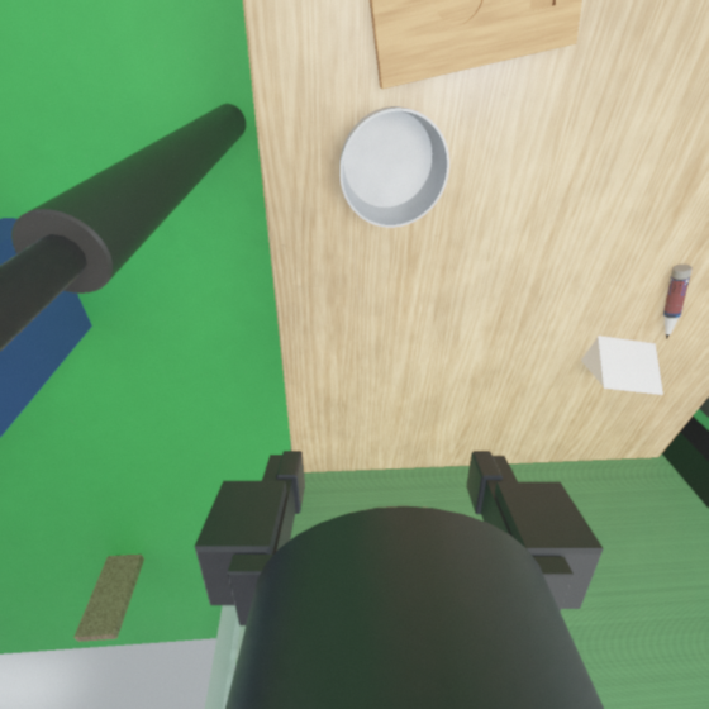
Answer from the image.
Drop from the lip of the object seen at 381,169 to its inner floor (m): 0.04
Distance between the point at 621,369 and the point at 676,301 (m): 0.10
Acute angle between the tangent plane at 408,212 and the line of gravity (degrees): 5
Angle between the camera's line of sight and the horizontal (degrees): 52
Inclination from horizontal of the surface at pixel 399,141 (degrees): 0
